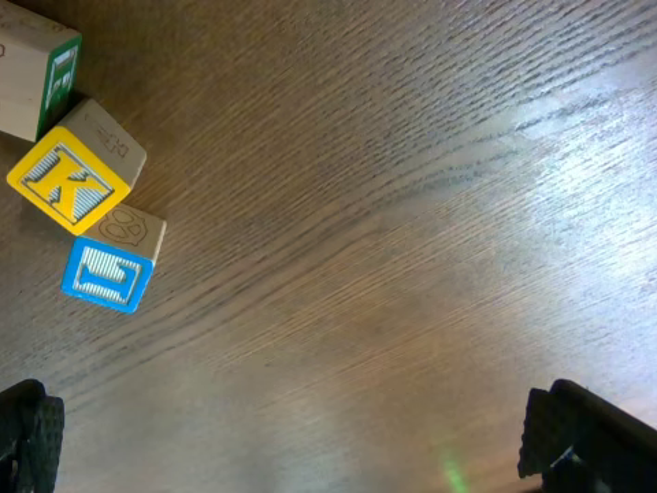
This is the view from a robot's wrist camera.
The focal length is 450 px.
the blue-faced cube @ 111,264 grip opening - 2.9 centimeters.
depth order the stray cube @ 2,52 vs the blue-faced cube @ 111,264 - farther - The blue-faced cube.
